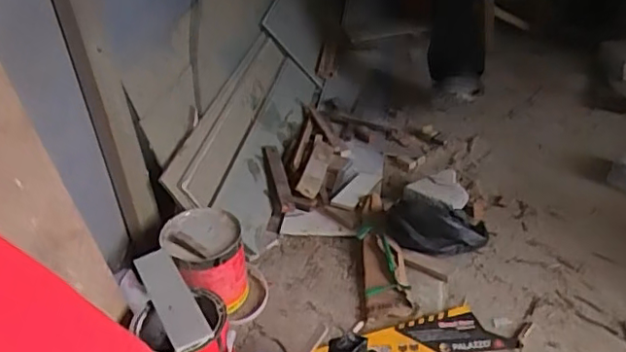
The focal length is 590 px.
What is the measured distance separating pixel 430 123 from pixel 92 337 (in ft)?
4.868

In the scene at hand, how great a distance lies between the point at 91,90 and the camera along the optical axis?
1027 millimetres

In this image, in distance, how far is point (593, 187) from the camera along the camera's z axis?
141.1cm

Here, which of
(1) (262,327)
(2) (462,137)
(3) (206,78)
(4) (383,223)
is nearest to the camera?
(1) (262,327)

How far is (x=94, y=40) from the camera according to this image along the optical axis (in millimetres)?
976

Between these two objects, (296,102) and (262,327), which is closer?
(262,327)

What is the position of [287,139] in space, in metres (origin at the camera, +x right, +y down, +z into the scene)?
(-0.069, -0.098, 1.580)

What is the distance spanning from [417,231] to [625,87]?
117.9 centimetres

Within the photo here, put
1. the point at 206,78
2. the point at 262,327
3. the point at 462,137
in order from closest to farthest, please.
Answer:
the point at 262,327, the point at 206,78, the point at 462,137

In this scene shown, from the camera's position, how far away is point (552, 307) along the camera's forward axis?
3.579 feet

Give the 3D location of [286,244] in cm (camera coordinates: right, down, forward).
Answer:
(-5.9, 15.2, 130.7)

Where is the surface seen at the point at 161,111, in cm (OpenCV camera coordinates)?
(-33.6, -14.4, 130.8)

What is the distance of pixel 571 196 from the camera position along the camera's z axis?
1392 millimetres

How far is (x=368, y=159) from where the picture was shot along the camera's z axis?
156.2cm

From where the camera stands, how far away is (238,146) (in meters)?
1.478

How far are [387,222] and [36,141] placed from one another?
0.727 metres

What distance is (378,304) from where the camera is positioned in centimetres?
110.9

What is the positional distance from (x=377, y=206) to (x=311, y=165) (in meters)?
0.200

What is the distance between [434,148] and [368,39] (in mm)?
686

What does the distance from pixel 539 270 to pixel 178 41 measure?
0.927m

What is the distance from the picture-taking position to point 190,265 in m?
1.058

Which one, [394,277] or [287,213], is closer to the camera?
[394,277]

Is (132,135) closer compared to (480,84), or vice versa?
(132,135)
